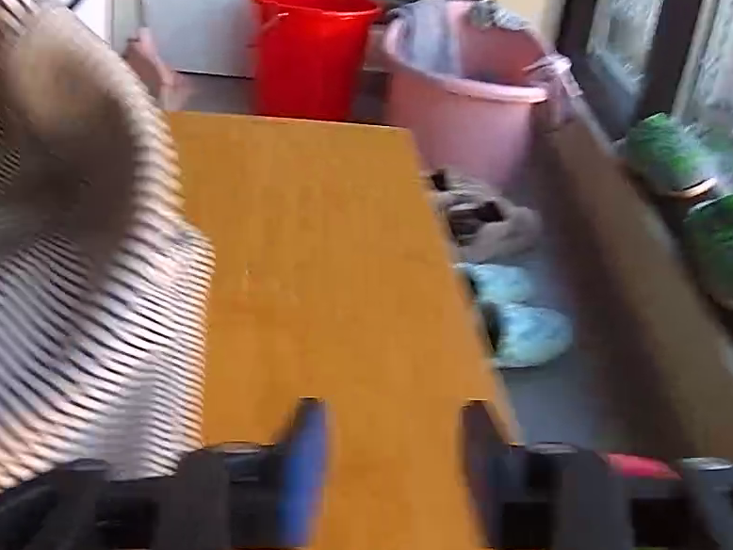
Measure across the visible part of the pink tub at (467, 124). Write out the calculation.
Real span ~ 34.0 cm
Edges: (384, 61), (531, 116)
Span in the image = sqrt((531 - 384)**2 + (116 - 61)**2) = 157 px
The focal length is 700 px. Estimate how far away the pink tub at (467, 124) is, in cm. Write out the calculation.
Distance from the camera = focal length * real span / span in the image = 700 * 34.0 / 157 = 151.6 cm
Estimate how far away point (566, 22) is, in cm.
188.9
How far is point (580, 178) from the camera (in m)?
1.442
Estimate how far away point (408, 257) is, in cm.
32.0
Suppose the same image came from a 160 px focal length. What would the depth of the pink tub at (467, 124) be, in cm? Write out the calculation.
Distance from the camera = focal length * real span / span in the image = 160 * 34.0 / 157 = 34.6 cm
